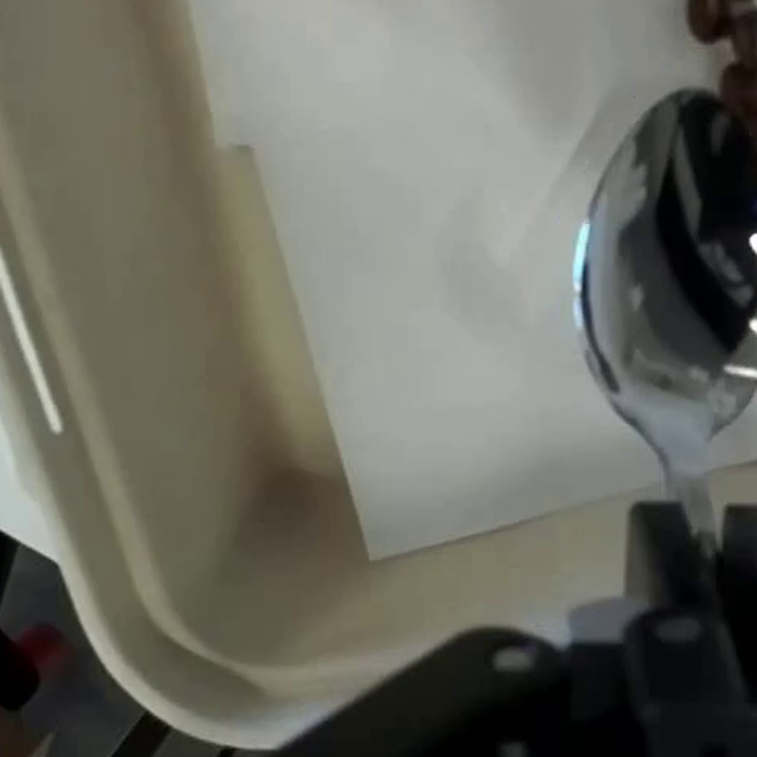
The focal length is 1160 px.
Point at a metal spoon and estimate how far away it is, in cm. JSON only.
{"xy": [683, 237], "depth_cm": 17.8}
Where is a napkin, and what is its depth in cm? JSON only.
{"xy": [445, 43], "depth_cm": 20.7}
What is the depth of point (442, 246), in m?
0.220
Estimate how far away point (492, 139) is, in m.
0.212
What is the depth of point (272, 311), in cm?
22.5
